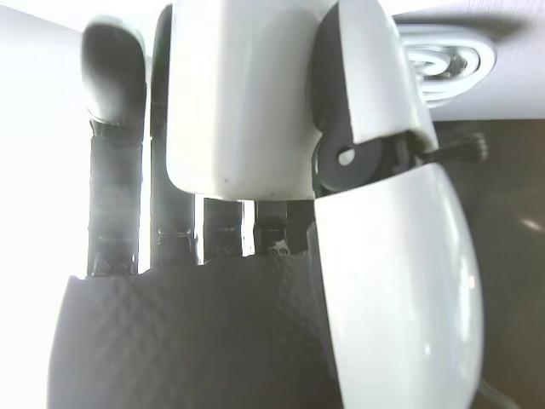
Q: How far from the camera would you say the point at [465, 62] is, in millimetres? Reply in plain English.
A: Roughly 196 mm.
Q: Find the distance between the point at [465, 62] and the point at [485, 130]. (Unit: millimetres) Reply in plain English.
A: Close to 447 mm.
Q: Find the depth of the point at [485, 130]. (Unit: millimetres) Reply in plain English.
A: Roughly 534 mm.
Q: Give me the depth of the point at [419, 33]. (Unit: millimetres) Reply in plain English.
A: Somewhere near 171 mm.
Q: Measure the point at [466, 66] to the point at [419, 33], straight line. (Unit: millimetres) Reply in plain English.
A: Best guess: 58 mm.
Q: How far back from the lens is the point at [466, 66], in millimetres? Reply in plain English.
A: 198 mm, roughly.
